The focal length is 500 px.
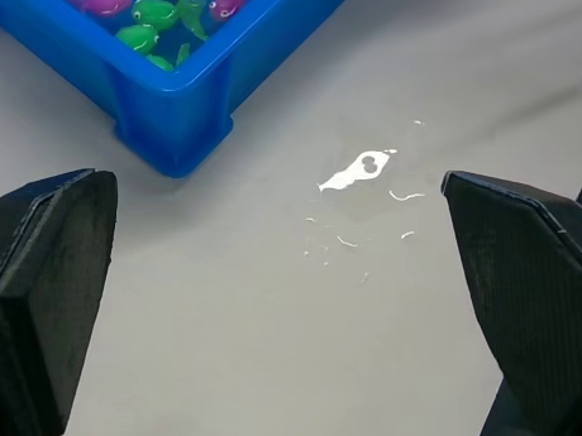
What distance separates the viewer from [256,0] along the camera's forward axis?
20.4 cm

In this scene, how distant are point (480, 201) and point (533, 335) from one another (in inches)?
0.99

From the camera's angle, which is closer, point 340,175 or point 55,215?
point 55,215

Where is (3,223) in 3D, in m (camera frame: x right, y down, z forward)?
(-0.040, 0.001, 0.065)

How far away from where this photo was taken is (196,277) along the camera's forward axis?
0.756 ft

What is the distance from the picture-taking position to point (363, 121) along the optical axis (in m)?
0.278

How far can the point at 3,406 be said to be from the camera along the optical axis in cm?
5.8

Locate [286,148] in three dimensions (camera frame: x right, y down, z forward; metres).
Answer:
(-0.003, -0.037, 0.264)

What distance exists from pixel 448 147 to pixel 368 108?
0.049 meters

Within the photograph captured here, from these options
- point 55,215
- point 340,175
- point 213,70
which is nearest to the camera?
point 55,215

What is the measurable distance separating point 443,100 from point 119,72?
185 mm

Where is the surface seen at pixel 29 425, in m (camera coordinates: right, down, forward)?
(-0.034, 0.027, 0.063)

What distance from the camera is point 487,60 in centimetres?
30.8

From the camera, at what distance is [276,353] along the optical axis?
0.223 metres

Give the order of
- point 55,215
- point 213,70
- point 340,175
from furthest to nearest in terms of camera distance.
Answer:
1. point 340,175
2. point 213,70
3. point 55,215

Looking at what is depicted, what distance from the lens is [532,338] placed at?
2.94 inches

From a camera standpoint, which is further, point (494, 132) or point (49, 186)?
point (494, 132)

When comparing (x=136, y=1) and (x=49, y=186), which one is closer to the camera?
(x=49, y=186)

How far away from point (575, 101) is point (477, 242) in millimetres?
263

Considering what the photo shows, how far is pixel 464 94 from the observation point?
11.61 inches

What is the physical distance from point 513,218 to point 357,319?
0.530 ft

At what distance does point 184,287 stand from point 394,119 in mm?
148

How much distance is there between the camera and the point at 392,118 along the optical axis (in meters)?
0.281
